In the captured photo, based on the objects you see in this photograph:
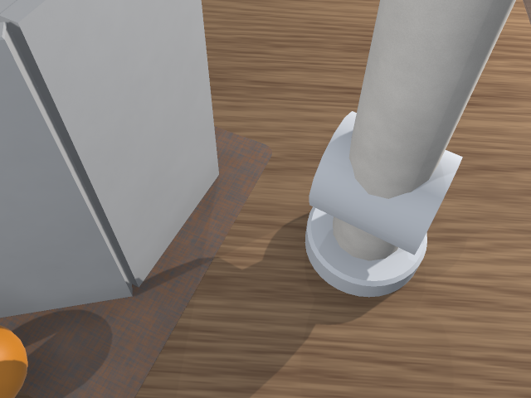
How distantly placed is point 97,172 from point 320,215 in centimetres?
25.6

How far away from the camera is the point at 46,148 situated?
13.56 inches

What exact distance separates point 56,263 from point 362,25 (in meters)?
0.566

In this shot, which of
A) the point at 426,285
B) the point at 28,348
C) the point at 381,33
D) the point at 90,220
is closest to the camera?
the point at 381,33

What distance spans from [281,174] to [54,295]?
287 millimetres

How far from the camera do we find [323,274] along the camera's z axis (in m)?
0.557

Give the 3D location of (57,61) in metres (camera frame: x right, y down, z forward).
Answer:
(-0.124, -0.082, 0.315)

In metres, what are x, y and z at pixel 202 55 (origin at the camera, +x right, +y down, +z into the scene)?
(-0.057, -0.130, 0.479)

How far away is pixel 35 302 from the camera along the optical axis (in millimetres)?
522

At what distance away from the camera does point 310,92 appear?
72.0 cm

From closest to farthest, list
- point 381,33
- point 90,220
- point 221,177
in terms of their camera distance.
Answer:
1. point 381,33
2. point 90,220
3. point 221,177

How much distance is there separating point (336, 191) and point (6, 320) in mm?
359

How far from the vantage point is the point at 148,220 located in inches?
20.24

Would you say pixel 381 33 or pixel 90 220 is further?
pixel 90 220

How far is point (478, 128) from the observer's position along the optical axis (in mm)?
689

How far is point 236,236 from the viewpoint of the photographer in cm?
59.6

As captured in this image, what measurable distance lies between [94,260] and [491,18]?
0.368m

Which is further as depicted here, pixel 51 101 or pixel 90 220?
pixel 90 220

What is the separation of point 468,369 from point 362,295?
12.2cm

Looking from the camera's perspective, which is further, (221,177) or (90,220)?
(221,177)

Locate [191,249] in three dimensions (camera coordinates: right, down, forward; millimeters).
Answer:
(-82, 56, 585)

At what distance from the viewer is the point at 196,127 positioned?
0.528 m

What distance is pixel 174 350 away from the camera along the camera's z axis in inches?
20.63
